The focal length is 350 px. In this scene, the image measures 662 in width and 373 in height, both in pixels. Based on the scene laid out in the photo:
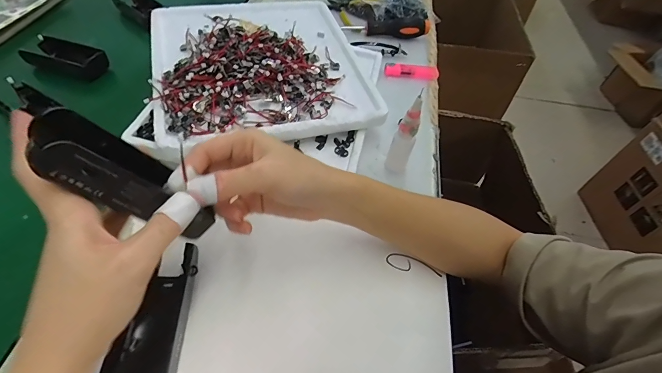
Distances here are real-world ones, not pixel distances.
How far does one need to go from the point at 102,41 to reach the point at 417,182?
53.1 cm

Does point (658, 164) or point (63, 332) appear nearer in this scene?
point (63, 332)

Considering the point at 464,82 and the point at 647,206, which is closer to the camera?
the point at 464,82

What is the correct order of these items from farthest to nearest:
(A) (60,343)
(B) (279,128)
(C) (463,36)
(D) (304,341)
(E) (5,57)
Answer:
(C) (463,36)
(E) (5,57)
(B) (279,128)
(D) (304,341)
(A) (60,343)

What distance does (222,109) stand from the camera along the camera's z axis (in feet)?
1.267

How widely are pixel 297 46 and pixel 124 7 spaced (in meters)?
0.355

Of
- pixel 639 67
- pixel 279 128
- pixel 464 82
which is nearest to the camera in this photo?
pixel 279 128

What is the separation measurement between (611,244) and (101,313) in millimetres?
1446

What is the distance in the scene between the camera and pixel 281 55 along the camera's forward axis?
16.73 inches

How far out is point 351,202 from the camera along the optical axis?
0.274 m

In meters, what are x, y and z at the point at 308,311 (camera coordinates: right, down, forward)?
(-0.020, 0.110, 0.308)

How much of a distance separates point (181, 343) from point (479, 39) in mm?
1041

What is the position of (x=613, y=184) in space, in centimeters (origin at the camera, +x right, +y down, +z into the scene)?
(93.2, -0.5, 115.9)

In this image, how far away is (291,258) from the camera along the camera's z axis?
0.328 m

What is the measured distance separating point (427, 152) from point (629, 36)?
86.33 inches

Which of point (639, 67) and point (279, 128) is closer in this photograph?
point (279, 128)

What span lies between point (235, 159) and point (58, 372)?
6.05 inches

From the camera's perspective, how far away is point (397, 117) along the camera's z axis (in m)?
0.476

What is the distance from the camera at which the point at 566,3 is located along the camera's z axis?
6.405 feet

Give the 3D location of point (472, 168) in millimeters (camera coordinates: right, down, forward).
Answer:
(276, -35, 683)

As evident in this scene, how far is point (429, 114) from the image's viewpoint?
481 mm

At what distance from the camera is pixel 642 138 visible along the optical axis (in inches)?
43.30

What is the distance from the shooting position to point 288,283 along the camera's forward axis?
1.041ft
